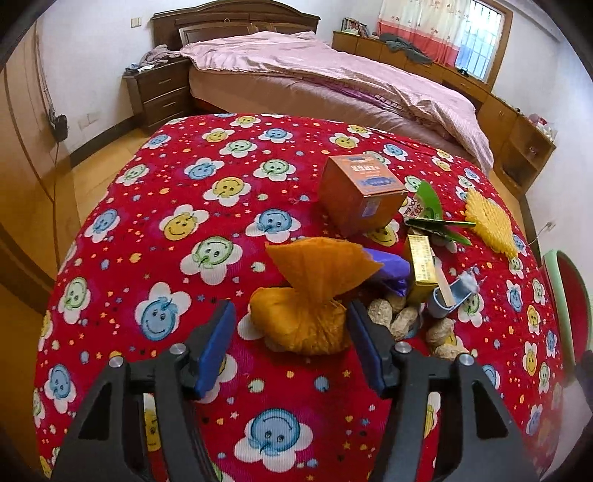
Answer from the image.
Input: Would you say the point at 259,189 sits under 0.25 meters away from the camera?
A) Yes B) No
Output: A
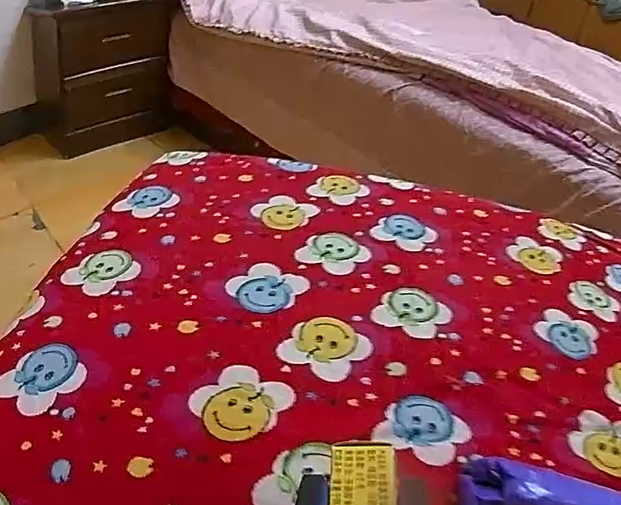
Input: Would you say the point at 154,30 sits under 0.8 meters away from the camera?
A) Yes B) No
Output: B
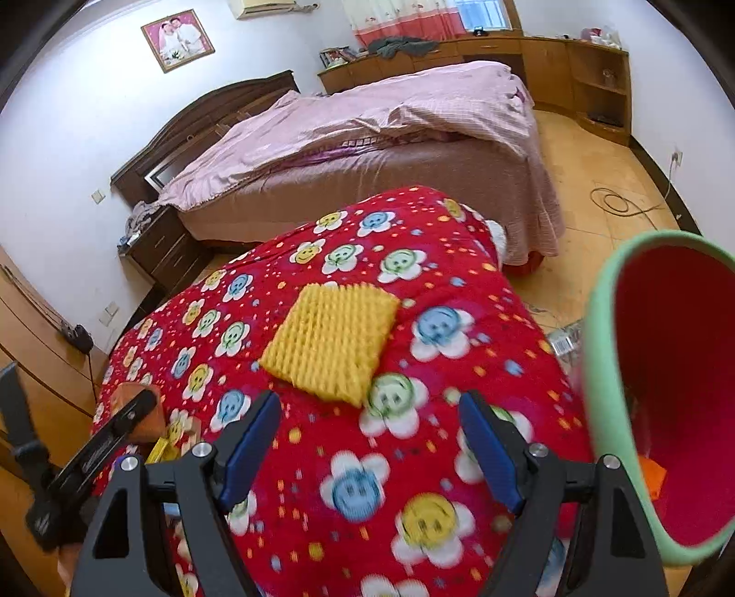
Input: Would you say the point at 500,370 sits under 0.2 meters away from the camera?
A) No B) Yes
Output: B
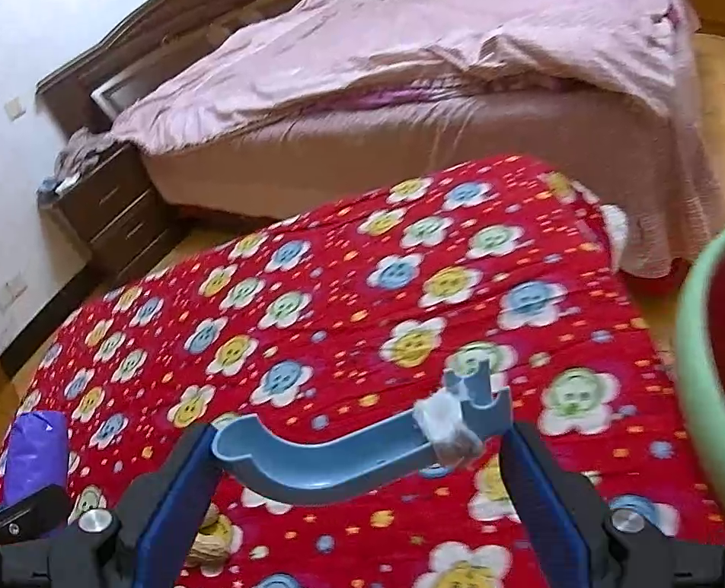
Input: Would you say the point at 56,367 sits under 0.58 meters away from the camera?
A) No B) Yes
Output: B
